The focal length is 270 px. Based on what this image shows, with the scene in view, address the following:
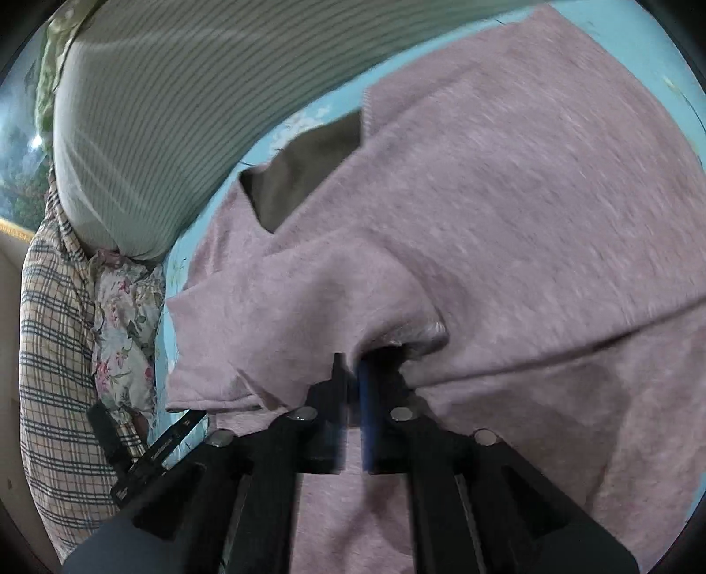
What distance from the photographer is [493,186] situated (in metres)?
0.103

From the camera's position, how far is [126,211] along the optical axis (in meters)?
0.318

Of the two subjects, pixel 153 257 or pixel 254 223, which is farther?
pixel 153 257

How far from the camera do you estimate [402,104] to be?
13.8 centimetres

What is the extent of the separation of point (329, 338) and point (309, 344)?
0.011 meters

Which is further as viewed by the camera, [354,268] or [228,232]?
[228,232]

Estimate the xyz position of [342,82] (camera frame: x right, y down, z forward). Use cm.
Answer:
(-0.6, -19.0, 19.0)

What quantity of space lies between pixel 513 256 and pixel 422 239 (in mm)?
44

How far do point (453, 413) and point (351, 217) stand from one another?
119 mm

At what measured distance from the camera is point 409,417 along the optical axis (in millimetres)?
78

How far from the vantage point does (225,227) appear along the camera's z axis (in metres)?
0.256

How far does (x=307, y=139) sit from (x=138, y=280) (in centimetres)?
55.8

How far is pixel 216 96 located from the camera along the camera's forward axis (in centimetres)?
18.6

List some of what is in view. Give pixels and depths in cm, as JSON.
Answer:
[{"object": "sleeve cuff", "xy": [410, 331], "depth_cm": 11.5}]

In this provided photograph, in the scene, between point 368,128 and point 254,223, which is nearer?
point 368,128

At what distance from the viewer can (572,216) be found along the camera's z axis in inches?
3.06

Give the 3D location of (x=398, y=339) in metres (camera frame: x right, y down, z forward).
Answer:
(0.021, 0.019, 0.116)

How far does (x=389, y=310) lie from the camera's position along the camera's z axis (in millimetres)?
117
